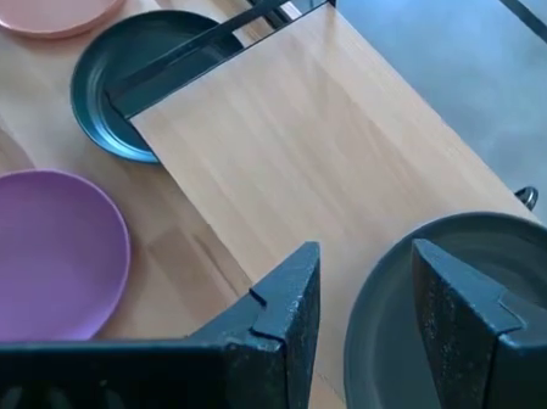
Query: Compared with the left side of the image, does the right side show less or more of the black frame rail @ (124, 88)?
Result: less
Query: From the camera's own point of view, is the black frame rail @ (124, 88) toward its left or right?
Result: left
